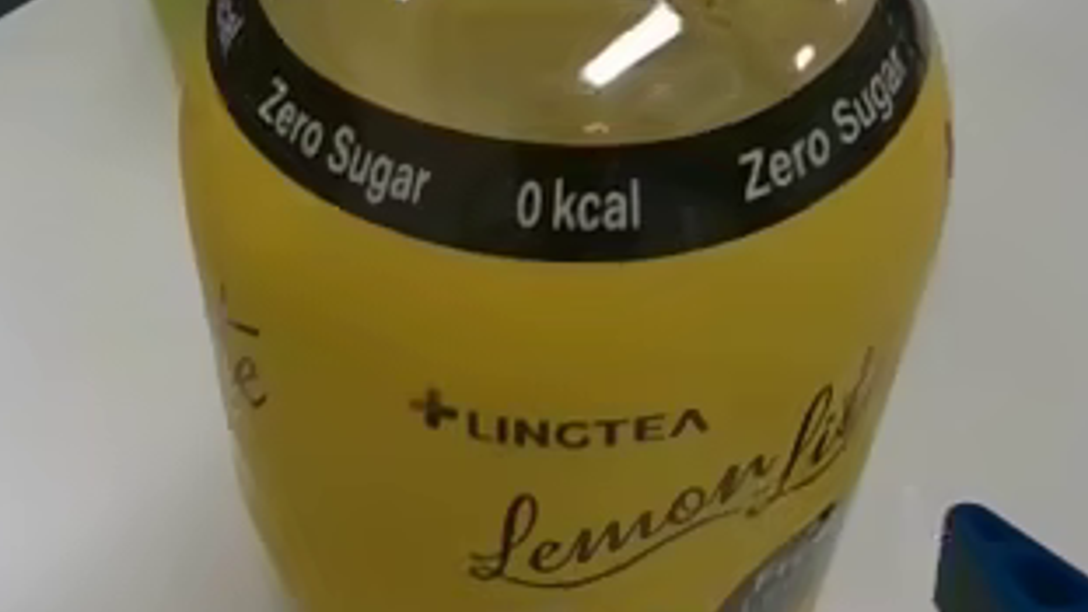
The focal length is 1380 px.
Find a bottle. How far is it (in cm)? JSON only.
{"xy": [564, 225], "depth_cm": 8.7}
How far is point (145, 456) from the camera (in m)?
0.267
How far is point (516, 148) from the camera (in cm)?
8.7
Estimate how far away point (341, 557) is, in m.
0.116
